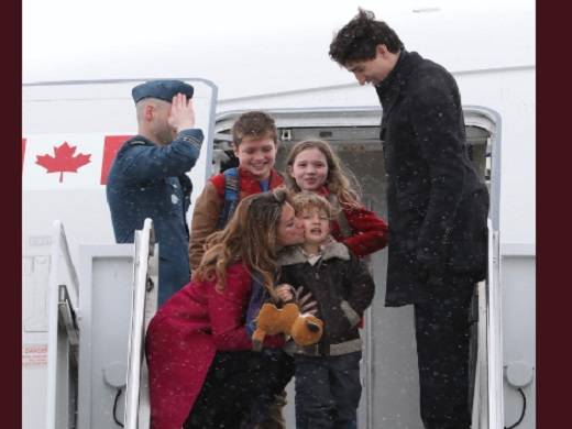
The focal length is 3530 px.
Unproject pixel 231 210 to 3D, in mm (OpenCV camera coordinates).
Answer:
(-249, -18, 16188)

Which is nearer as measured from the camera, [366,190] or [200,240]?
[200,240]

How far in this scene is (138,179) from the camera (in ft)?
54.9

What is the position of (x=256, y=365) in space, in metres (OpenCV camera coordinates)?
(-0.13, 0.65, 15.16)

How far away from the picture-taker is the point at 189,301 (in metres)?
15.2

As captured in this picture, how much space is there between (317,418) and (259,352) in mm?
638

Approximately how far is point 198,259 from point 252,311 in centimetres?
100

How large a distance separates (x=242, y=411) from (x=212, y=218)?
1.20 metres

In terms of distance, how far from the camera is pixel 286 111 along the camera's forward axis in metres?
19.3

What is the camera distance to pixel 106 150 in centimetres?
1967

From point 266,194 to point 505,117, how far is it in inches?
168

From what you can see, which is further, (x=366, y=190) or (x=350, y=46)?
(x=366, y=190)

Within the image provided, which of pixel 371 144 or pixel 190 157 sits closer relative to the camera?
pixel 190 157

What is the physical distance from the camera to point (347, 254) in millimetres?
15109

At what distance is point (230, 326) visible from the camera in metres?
14.8

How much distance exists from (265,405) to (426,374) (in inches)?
28.1

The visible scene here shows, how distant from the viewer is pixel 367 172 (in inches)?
798

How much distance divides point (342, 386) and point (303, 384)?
0.18 m

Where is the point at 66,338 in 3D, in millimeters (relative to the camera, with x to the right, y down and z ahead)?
(-1009, 569, 16251)

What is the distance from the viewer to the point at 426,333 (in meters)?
15.3

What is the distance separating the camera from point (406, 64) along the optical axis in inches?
615
